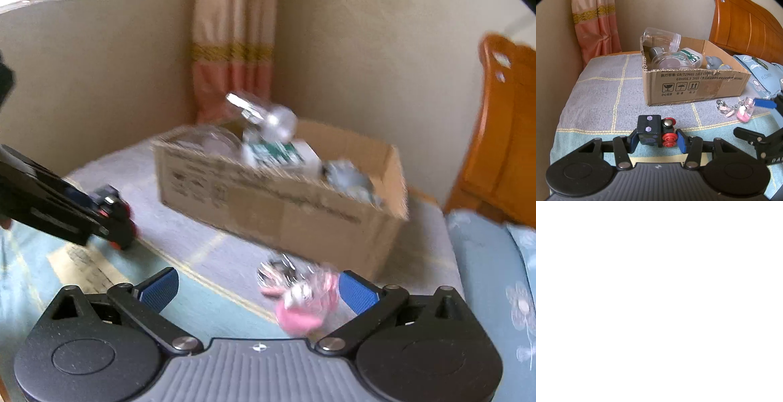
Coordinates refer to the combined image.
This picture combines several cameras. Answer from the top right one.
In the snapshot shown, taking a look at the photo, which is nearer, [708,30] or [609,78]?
[609,78]

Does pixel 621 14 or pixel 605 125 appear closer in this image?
pixel 605 125

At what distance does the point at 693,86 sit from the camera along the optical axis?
0.199 metres

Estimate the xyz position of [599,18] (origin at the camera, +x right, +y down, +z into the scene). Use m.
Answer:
(-0.280, -0.407, 0.386)

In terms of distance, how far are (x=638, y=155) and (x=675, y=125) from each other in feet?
0.259

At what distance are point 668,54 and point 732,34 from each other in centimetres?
80.9

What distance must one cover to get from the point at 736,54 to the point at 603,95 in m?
0.985

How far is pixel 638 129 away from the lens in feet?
0.400

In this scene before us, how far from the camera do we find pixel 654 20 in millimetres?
687

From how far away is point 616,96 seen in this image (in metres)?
0.231

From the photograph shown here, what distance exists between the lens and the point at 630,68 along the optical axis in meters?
0.308

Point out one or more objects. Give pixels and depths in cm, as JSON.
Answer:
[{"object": "toy train", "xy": [656, 131], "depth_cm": 12.0}, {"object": "cardboard box", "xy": [698, 86], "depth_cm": 20.1}, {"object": "bed", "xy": [597, 92], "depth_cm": 23.2}]

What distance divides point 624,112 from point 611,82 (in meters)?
0.101

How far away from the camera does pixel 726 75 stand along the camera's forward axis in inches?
7.53

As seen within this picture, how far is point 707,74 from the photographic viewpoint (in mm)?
184

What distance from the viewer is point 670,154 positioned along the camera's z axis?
0.158 metres

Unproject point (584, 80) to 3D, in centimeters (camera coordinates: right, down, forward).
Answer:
(-19.9, -6.3, 26.1)
